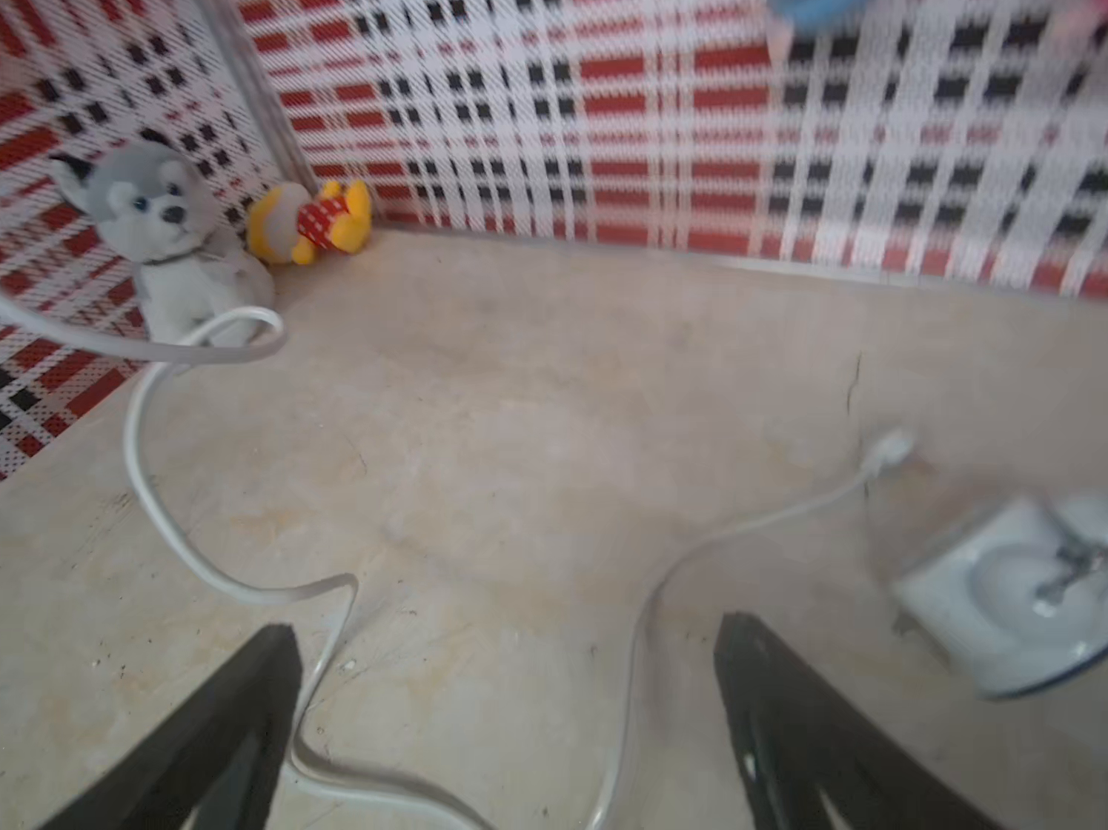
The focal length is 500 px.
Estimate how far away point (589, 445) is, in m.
0.402
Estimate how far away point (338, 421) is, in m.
0.486
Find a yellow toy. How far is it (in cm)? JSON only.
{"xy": [293, 223], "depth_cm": 70.9}
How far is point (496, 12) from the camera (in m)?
0.529
